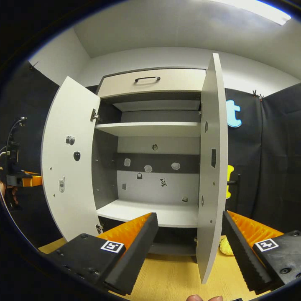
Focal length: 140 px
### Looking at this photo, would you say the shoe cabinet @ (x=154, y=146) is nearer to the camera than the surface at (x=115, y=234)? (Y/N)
N

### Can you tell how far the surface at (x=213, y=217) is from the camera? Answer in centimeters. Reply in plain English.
The camera sees the surface at (x=213, y=217) at a depth of 21.6 cm.

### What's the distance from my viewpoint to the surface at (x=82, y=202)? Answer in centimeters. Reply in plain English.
The surface at (x=82, y=202) has a depth from the camera of 48.4 cm.

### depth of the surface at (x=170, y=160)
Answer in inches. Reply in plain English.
The z-distance from the camera to the surface at (x=170, y=160) is 31.4 in.

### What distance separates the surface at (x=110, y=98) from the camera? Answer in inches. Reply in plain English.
The depth of the surface at (x=110, y=98) is 23.4 in.

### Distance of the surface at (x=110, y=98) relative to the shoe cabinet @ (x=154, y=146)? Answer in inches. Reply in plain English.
Going straight from the shoe cabinet @ (x=154, y=146) to the surface at (x=110, y=98) covers 16.2 in.

